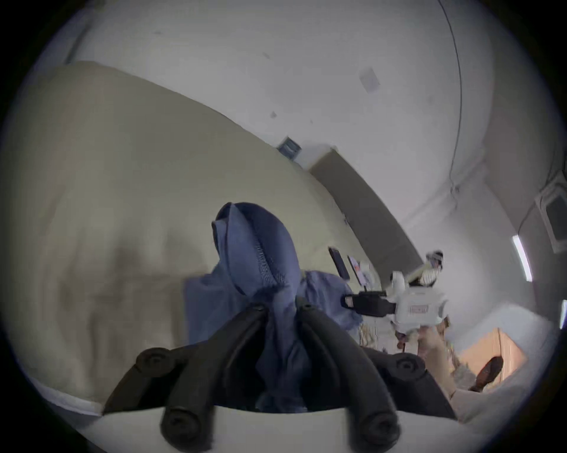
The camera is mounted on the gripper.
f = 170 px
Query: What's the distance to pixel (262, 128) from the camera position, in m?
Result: Close to 1.045 metres.
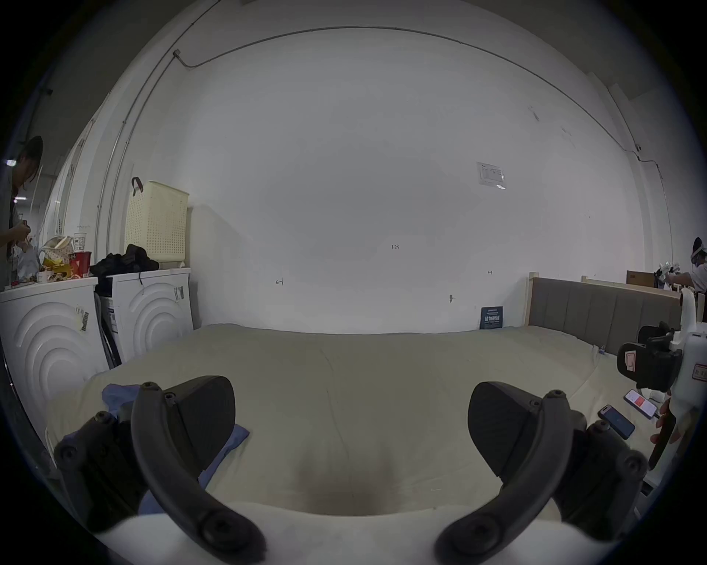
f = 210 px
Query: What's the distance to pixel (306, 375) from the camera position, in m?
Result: Close to 0.619 metres.
